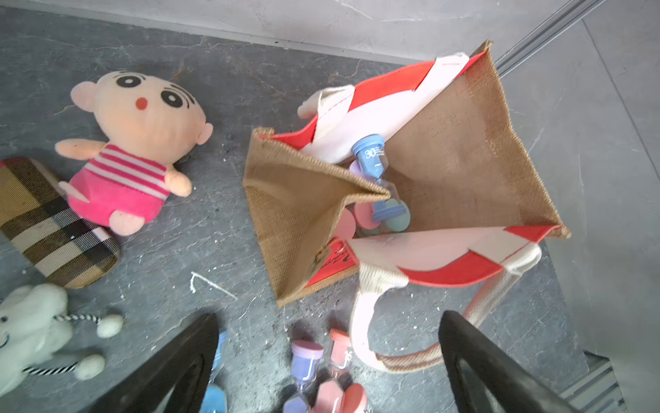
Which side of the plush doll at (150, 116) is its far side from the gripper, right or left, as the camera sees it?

left

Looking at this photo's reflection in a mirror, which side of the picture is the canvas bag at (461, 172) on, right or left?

left

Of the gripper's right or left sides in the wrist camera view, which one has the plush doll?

left

